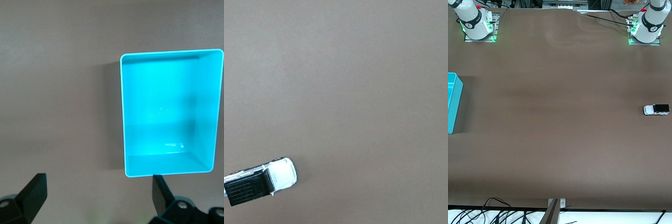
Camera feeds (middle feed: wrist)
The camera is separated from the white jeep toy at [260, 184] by 20.1 inches.
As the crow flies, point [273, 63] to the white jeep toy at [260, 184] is 8.2 inches.
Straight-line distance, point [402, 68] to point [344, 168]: 8.0 inches.
